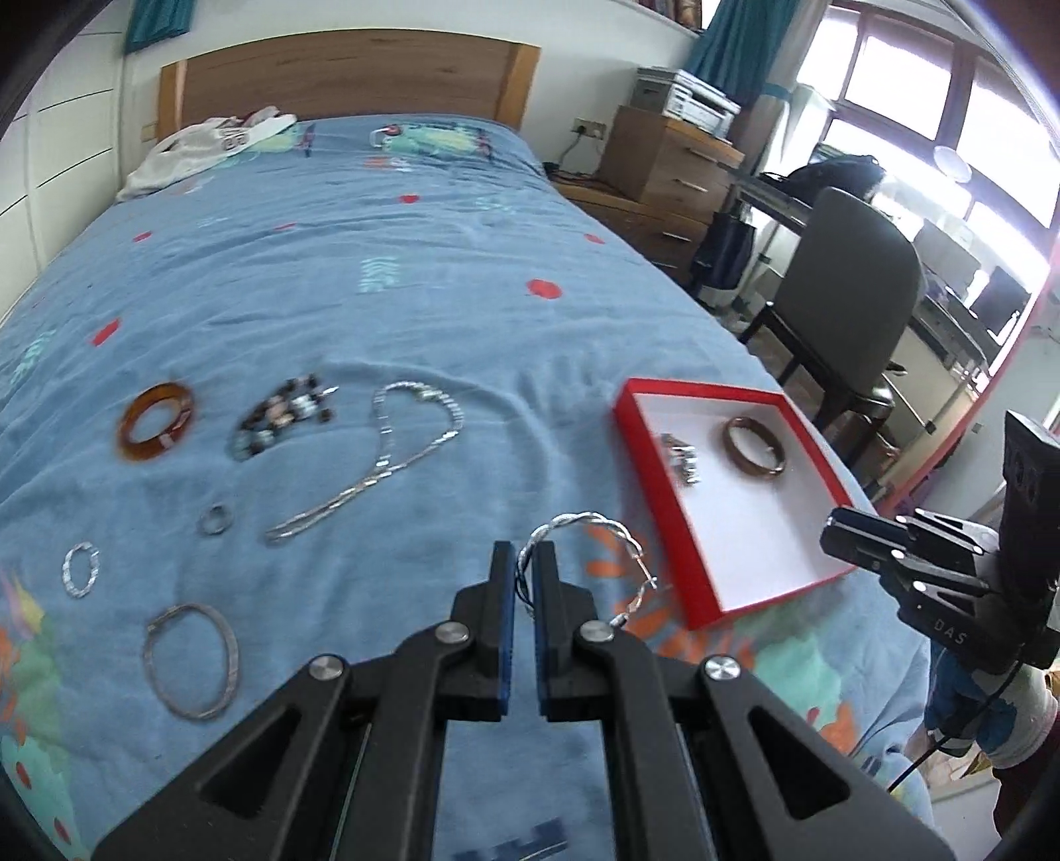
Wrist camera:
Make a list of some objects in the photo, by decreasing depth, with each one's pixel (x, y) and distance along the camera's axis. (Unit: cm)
- wooden drawer cabinet: [670, 242], 161.4 cm
- wooden drawer cabinet: [655, 160], 128.7 cm
- brown bangle: [747, 465], 33.4 cm
- silver ring: [682, 455], 32.3 cm
- red and white box: [734, 542], 28.6 cm
- silver chain necklace: [382, 469], 25.3 cm
- silver ring: [218, 518], 20.0 cm

